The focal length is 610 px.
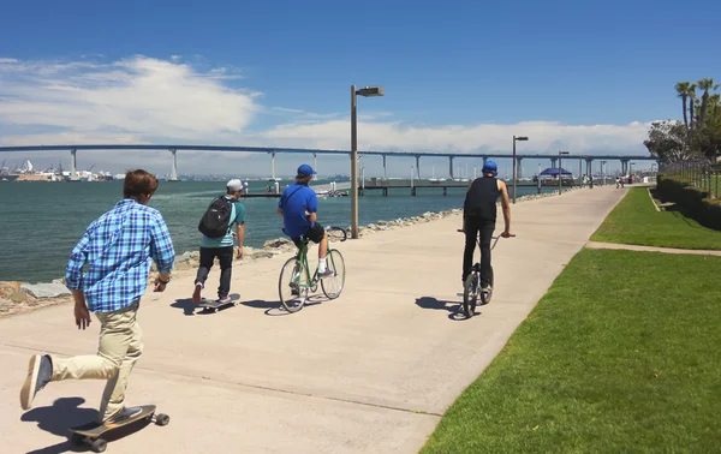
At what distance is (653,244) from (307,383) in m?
11.2

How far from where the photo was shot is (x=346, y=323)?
680cm

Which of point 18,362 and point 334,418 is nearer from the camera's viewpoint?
point 334,418

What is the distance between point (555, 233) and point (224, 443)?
1494cm

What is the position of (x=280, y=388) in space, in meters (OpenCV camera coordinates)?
(-0.61, 1.24, 4.71)

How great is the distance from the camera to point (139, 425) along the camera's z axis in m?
3.99

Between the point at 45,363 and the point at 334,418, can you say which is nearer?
the point at 45,363

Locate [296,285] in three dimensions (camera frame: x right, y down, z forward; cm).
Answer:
(-78, 71, 743)

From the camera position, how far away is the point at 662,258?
1091 centimetres

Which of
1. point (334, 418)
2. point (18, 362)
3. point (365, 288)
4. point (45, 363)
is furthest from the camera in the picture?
point (365, 288)

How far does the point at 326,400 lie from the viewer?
4.49m

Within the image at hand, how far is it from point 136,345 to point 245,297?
14.1 feet

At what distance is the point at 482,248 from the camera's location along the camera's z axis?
7301 mm

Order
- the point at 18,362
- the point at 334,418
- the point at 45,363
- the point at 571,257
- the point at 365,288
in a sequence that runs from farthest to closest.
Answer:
the point at 571,257, the point at 365,288, the point at 18,362, the point at 334,418, the point at 45,363

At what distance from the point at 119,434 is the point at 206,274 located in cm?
340

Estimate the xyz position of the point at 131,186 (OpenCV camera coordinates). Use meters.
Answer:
(-1.45, -0.26, 3.90)

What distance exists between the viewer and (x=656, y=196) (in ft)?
143

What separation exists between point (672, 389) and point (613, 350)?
103 centimetres

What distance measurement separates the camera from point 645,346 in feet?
17.8

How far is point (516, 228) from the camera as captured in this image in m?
18.7

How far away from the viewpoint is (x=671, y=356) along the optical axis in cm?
510

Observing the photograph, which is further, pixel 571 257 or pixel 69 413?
pixel 571 257

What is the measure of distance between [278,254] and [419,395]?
9.11m
